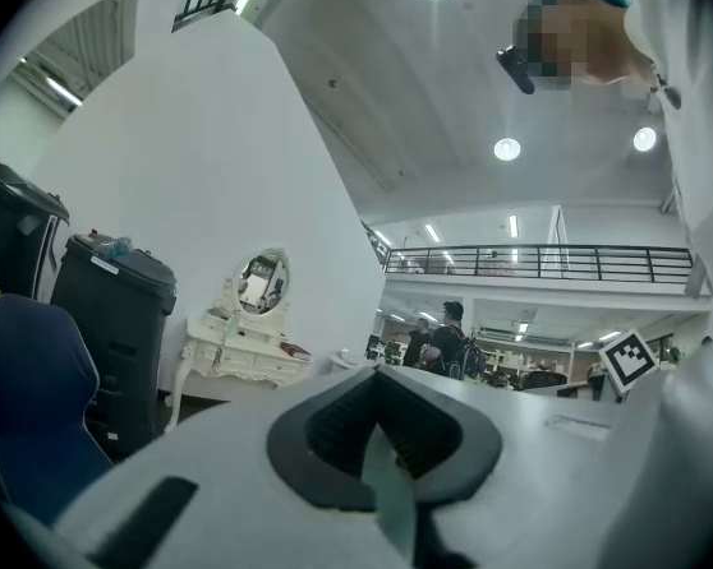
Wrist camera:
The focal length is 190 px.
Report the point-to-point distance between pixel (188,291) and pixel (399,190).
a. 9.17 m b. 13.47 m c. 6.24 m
c. 6.24 m
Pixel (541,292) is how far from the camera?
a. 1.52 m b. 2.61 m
b. 2.61 m
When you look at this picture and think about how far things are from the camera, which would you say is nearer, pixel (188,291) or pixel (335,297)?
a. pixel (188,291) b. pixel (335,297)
a. pixel (188,291)
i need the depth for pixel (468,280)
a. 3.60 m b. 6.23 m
a. 3.60 m
